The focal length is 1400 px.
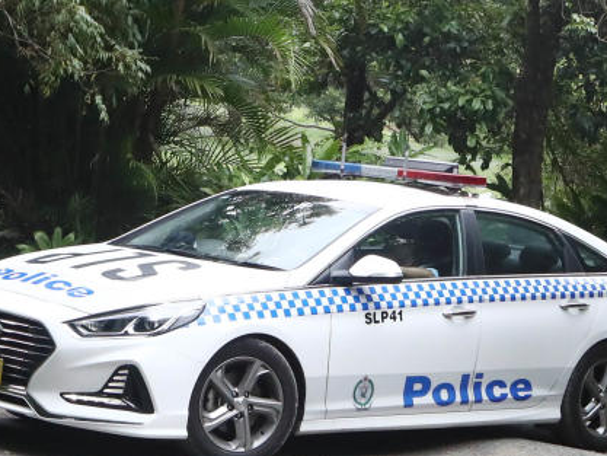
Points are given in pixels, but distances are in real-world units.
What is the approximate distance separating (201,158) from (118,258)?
25.7 feet

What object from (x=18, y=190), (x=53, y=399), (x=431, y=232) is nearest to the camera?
(x=53, y=399)

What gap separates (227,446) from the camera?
7.19 m

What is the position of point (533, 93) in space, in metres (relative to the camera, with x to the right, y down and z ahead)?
(2.51, -1.46, 15.26)

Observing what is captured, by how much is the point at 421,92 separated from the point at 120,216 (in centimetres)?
338

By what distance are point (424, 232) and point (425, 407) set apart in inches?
40.2

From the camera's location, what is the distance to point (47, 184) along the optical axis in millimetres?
14797

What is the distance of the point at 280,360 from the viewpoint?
730cm

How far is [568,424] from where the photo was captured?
887 cm

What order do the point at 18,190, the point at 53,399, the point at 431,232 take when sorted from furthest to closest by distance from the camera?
the point at 18,190, the point at 431,232, the point at 53,399

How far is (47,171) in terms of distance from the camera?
14.8m

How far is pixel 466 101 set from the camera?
47.2ft

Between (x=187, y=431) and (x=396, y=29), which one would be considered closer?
(x=187, y=431)

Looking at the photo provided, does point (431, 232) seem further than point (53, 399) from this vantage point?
Yes

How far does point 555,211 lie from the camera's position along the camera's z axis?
16.1 meters

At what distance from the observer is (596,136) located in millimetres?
15115

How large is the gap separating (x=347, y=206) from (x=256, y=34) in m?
6.19

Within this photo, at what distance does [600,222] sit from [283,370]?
346 inches

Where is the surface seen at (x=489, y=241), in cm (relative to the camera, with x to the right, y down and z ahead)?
(113, 8, 855)

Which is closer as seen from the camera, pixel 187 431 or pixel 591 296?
pixel 187 431

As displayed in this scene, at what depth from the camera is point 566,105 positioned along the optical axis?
50.1 feet

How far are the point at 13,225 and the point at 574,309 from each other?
766 centimetres

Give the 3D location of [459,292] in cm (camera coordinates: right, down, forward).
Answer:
(91, 37, 820)
